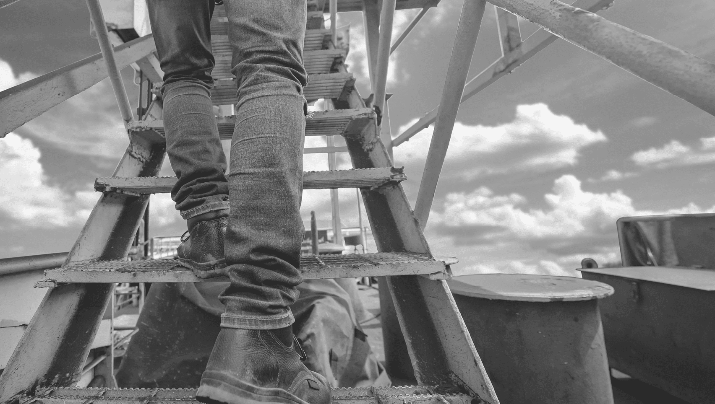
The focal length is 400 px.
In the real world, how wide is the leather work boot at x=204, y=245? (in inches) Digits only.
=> 3.8
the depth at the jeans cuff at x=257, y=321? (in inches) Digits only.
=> 27.0
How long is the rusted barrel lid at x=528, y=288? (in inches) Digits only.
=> 21.9
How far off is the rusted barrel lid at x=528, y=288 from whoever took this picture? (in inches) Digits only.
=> 53.0
